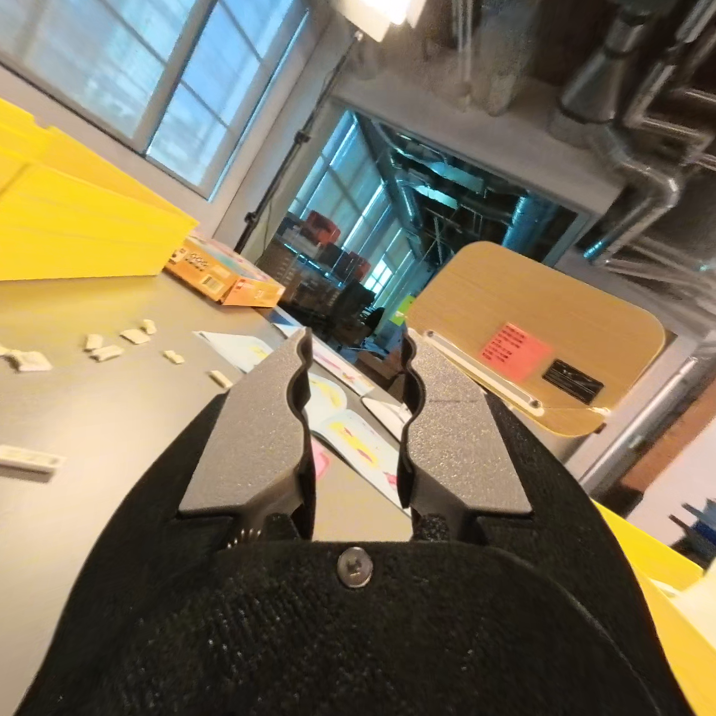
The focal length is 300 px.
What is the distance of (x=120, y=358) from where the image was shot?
249 millimetres

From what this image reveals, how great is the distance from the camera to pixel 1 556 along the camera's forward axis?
0.369 ft

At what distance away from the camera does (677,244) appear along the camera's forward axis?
276.5cm

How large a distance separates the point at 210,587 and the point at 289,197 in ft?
13.511

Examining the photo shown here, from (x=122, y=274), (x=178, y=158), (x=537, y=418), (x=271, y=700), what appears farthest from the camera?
(x=178, y=158)

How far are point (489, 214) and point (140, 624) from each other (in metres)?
5.003

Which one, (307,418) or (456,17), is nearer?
(307,418)

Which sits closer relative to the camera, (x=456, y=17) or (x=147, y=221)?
(x=147, y=221)

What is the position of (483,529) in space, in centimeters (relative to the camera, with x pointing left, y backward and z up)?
(-2.5, -5.9, -3.3)

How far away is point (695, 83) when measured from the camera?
1.954 meters

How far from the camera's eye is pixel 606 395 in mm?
426

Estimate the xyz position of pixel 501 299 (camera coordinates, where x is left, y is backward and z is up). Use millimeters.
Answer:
(-250, -522, 102)

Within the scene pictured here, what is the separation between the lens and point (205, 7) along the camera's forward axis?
238.2cm

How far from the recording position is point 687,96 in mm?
1913

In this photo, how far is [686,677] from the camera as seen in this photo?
181 millimetres

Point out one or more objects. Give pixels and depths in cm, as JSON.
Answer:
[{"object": "orange box", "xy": [227, 278], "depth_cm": 51.1}]

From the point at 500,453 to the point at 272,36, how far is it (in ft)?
13.884

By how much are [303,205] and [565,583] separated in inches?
198.32
